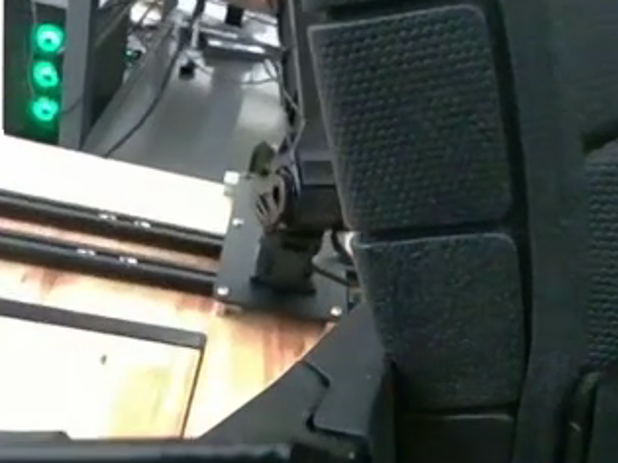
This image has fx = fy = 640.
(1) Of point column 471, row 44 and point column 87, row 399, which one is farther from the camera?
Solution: point column 87, row 399
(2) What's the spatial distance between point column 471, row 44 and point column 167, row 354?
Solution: 54.3 cm
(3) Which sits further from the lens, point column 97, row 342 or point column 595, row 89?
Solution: point column 97, row 342
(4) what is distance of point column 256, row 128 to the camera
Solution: 239.8 cm
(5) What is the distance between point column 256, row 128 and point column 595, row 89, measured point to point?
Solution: 236.9 cm
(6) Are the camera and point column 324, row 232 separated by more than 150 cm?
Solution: no
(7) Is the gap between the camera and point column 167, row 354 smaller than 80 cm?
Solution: yes
